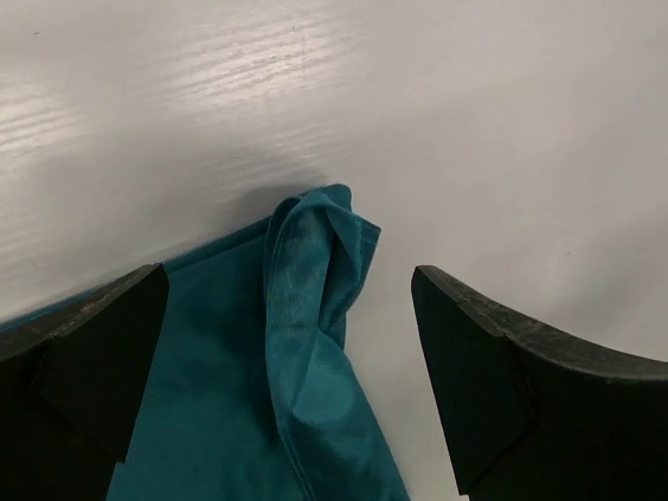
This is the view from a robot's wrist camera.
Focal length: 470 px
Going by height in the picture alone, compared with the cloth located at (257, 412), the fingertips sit higher.
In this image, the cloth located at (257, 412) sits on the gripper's left.
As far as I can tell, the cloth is 23.9 cm from the camera.
